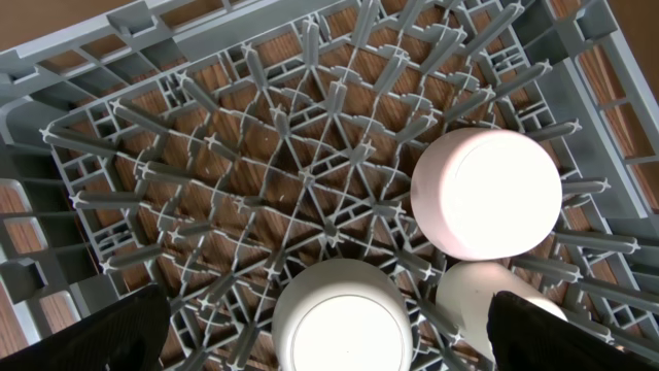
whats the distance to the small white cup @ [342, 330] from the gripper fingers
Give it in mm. The gap is 160 mm.
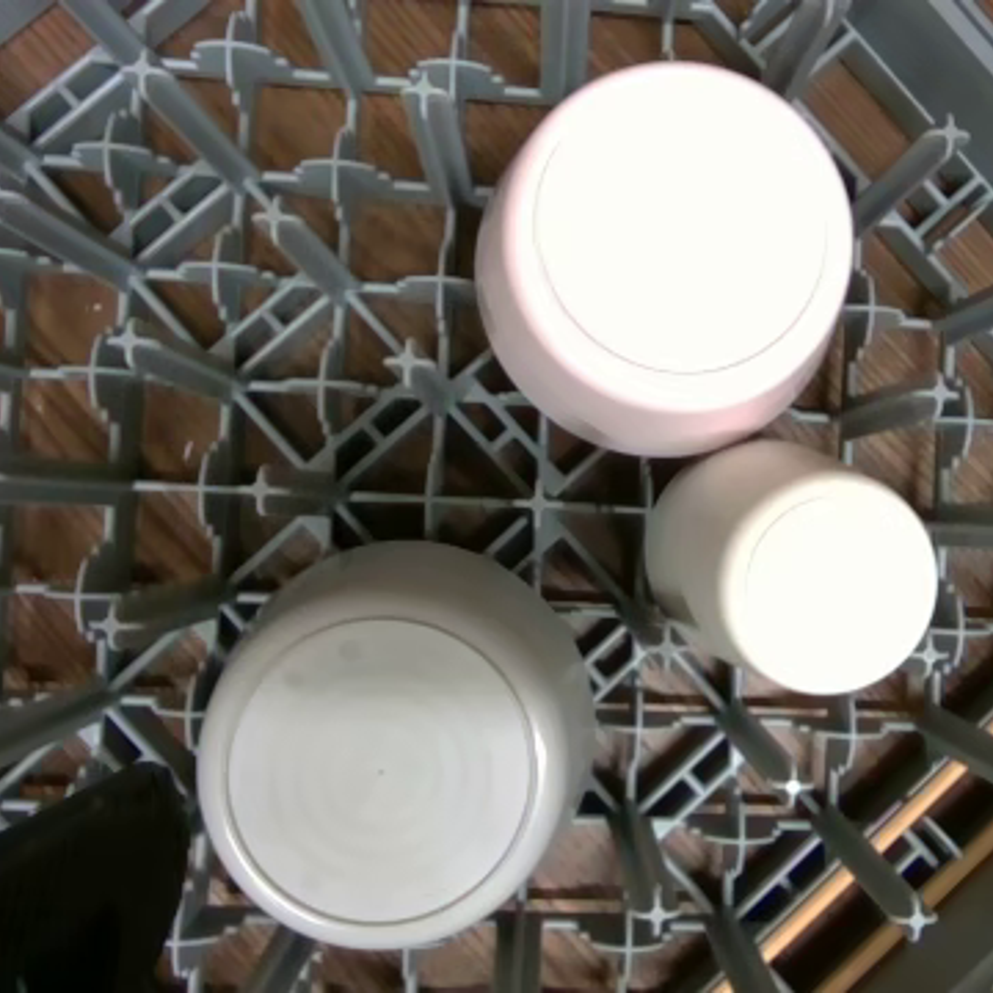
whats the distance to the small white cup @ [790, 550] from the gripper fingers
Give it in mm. The gap is 137 mm.
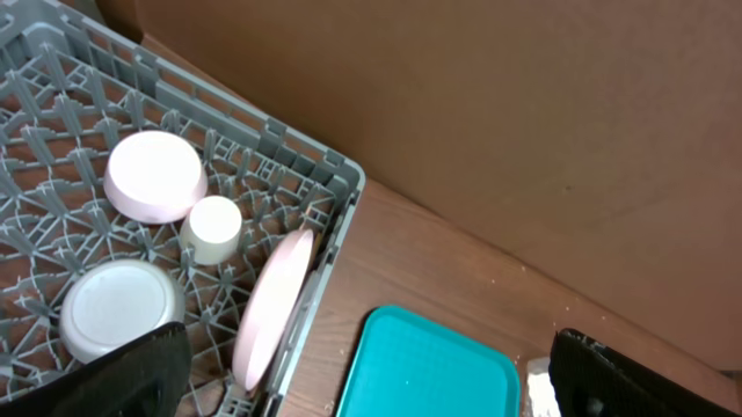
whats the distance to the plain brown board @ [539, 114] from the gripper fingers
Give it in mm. The gap is 430 mm.
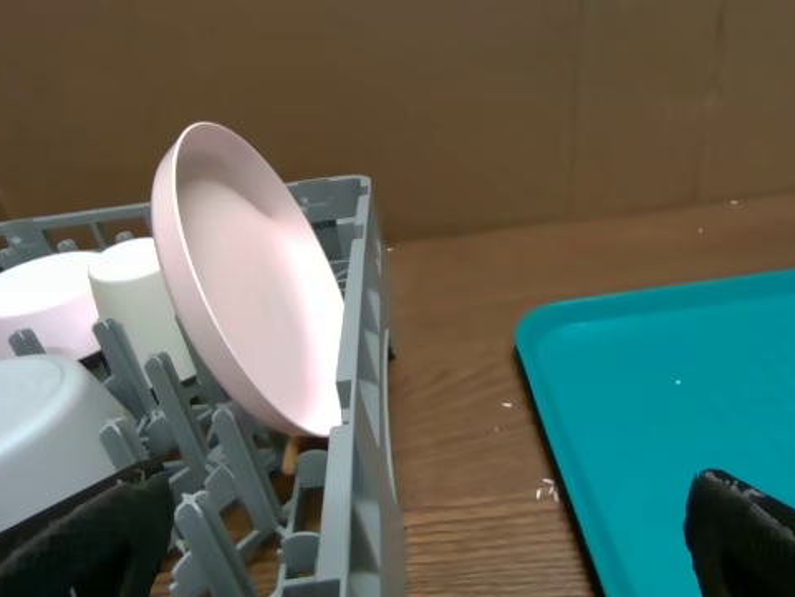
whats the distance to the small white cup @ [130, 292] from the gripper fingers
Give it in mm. The gap is 307 mm.
